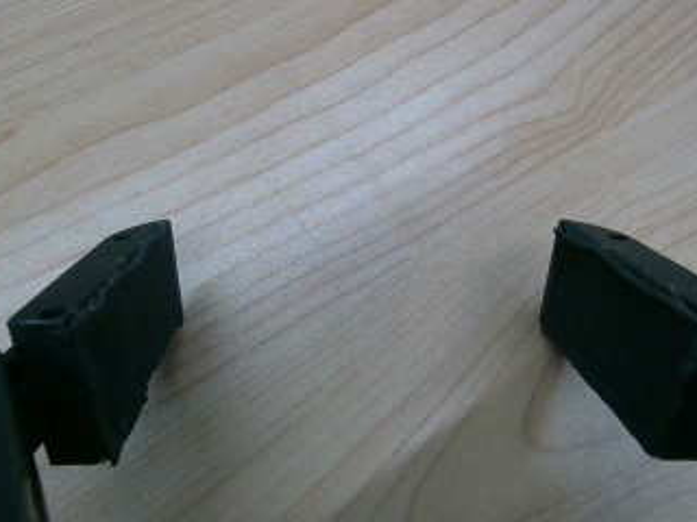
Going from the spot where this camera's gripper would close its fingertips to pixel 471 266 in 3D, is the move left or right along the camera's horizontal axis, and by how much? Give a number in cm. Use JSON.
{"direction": "right", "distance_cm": 2.7}

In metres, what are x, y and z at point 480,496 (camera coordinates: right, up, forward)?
(0.025, -0.045, 0.090)

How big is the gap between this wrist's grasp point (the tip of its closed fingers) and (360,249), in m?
0.003

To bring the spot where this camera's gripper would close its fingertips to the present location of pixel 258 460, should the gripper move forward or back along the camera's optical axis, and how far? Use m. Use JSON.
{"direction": "back", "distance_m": 0.017}

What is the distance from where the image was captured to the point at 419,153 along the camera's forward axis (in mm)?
122

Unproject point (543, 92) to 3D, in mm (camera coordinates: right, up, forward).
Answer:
(54, 47, 132)

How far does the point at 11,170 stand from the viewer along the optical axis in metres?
0.114

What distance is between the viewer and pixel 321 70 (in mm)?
132

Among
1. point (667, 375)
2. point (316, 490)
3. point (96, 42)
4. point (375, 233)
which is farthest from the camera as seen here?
point (96, 42)

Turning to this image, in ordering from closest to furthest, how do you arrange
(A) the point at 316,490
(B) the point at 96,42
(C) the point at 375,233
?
1. (A) the point at 316,490
2. (C) the point at 375,233
3. (B) the point at 96,42

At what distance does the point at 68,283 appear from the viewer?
68 millimetres

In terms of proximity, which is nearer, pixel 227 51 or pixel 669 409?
pixel 669 409

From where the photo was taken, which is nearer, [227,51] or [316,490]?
[316,490]

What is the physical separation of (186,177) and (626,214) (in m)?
0.108

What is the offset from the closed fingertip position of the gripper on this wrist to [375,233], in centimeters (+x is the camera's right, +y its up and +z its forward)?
(0.6, 0.2, 0.4)

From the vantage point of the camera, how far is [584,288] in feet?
0.259

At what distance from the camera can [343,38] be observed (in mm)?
137

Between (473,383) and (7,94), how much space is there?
140 millimetres

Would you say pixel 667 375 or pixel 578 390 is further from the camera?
pixel 578 390

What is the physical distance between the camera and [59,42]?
132 mm

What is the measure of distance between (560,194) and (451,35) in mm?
59

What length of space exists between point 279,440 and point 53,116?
0.335 feet

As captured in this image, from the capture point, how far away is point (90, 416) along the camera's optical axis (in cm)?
6.3

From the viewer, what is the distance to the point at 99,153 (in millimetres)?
117

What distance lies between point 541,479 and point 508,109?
0.091 m

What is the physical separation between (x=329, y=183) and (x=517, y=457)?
73 mm

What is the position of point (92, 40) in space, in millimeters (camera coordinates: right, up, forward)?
(-74, 64, 133)
